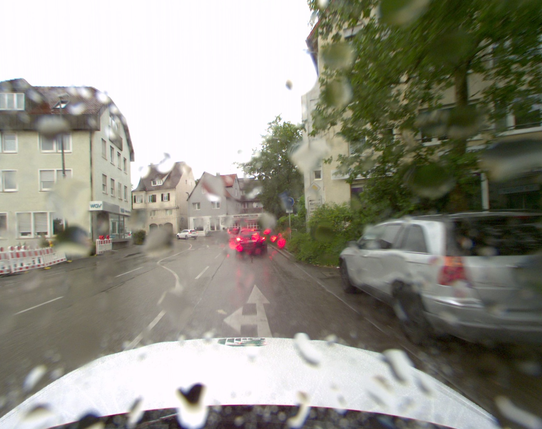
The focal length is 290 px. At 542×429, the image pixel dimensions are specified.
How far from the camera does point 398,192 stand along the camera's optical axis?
398 inches

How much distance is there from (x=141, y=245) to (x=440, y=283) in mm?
32749

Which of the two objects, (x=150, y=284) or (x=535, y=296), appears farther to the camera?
(x=150, y=284)

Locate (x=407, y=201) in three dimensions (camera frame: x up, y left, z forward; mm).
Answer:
(357, -3812, 8909)

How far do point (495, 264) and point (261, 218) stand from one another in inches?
1756

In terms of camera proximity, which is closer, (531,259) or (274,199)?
(531,259)

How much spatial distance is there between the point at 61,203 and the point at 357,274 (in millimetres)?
21570

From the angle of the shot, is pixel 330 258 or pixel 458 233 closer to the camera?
pixel 458 233

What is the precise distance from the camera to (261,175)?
32.9 metres

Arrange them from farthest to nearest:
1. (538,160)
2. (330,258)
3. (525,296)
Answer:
(538,160) → (330,258) → (525,296)

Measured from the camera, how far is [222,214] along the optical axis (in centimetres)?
5103

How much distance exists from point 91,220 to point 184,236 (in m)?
25.2

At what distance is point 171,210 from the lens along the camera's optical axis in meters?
54.2

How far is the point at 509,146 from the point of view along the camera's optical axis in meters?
12.2

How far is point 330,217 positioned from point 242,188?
2002 inches

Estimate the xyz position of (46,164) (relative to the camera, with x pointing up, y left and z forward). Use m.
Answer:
(3.57, 16.21, 19.40)

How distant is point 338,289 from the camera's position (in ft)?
23.9

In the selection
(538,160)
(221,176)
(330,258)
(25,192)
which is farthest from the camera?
(221,176)

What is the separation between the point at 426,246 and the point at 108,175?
81.4 feet

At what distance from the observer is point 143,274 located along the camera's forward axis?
10.1 m

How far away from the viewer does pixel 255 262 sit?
12504mm

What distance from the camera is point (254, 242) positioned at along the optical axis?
15265 mm

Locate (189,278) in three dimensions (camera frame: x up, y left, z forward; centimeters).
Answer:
(-197, 259, 884)
